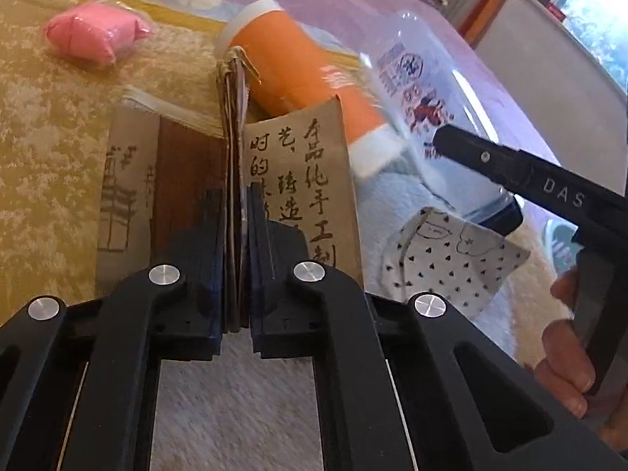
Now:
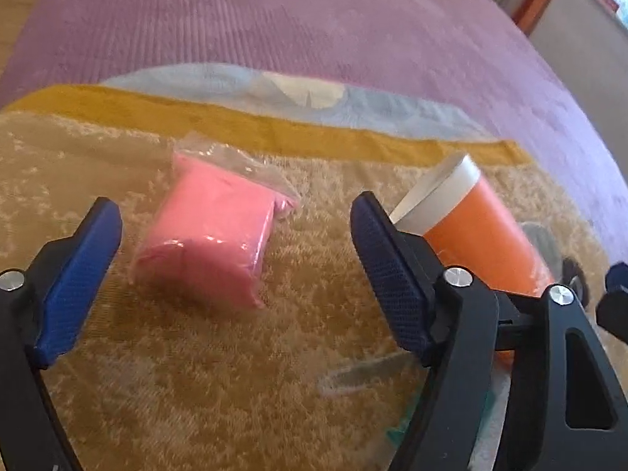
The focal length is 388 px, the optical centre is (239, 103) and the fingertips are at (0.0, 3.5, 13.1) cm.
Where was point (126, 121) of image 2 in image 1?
out of view
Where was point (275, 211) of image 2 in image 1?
[136, 27]
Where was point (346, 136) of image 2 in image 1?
[211, 23]
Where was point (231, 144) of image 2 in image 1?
[119, 3]
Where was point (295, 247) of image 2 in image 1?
[152, 59]
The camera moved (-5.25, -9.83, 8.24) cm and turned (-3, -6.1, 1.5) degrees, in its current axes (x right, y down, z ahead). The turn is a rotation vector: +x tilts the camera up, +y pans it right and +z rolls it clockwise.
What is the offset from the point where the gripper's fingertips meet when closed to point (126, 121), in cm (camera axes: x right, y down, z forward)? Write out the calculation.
Same point in image 1: out of view, so can't triangulate
Depth by eye ≈ 17.6 cm
Right of the camera ≈ -5.3 cm
Down from the camera ≈ 0.8 cm
Offset = (right, down, depth) - fingertips = (-5.3, 0.8, 17.6) - (0.0, 3.5, 13.1) = (-5.3, -2.7, 4.5) cm
Between the fingers? no
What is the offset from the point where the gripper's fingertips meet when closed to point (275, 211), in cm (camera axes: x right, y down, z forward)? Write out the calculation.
Same point in image 1: (136, 27)
Lens distortion: small
Corrected for the turn = (136, 27) rotated by (3, 6.1, -1.5) degrees = (176, 10)
Parallax in y = 10 - 211 = -201 px
Pixels from centre = 10 - 103 = -93 px
Depth = (focal length · move down - pixels from centre · move ahead) / parallax = (388 · (-9.83) - (-93) · 8.24) / (-201) = (-3814.04 - (-766.32)) / (-201) = -3047.72 / (-201) = 15.2 cm
Right of the camera = (x - centre x) · depth / focal length = (275 - 239) · 15.2 / 388 = 1.4 cm
Down from the camera = (y - centre y) · depth / focal length = (211 - 103) · 15.2 / 388 = 4.2 cm
Offset = (right, down, depth) - fingertips = (1.4, 4.2, 15.2) - (0.0, 3.5, 13.1) = (1.4, 0.7, 2.1) cm
Between the fingers? no
